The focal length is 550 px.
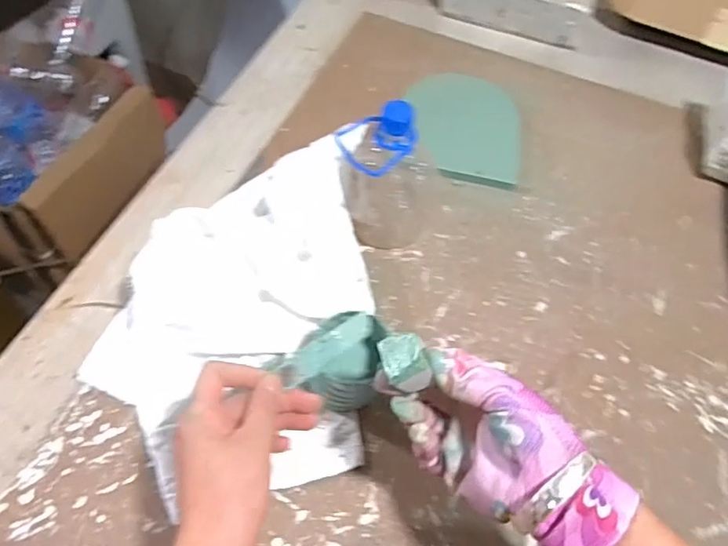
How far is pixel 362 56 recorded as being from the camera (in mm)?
770

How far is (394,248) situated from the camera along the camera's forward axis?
0.574 metres

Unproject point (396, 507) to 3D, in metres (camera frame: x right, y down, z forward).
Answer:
(0.025, 0.182, 0.429)

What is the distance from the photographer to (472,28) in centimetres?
81.9

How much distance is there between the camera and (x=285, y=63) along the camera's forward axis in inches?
29.10

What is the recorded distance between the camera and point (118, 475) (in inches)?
16.78

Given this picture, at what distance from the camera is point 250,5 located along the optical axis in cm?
156.9

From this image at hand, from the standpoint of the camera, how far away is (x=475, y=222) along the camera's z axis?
601 millimetres

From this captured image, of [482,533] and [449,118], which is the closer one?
[482,533]

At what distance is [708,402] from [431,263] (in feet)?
0.930

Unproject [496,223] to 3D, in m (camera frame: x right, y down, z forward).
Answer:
(0.143, -0.054, 0.601)

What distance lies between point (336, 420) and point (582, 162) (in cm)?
43.2

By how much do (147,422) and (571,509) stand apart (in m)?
0.322

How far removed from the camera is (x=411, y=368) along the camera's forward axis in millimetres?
340

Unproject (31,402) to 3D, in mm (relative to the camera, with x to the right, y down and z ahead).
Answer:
(-273, 107, 455)

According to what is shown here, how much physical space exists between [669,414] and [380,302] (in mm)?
279

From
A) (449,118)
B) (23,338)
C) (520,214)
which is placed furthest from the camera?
(449,118)

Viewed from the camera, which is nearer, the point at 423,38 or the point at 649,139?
the point at 649,139

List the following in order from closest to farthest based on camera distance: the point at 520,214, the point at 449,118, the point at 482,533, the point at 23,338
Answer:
the point at 482,533 → the point at 23,338 → the point at 520,214 → the point at 449,118

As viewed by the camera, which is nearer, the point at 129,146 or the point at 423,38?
the point at 423,38

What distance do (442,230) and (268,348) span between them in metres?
0.232

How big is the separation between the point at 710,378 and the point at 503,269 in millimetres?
214

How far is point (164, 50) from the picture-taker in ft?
5.875
